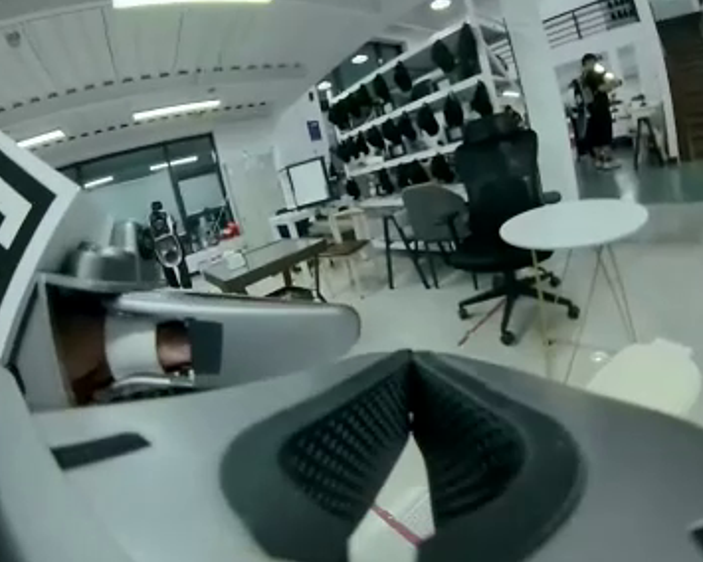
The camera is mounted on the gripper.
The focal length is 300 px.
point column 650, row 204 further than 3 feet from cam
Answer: yep
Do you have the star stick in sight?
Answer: nope
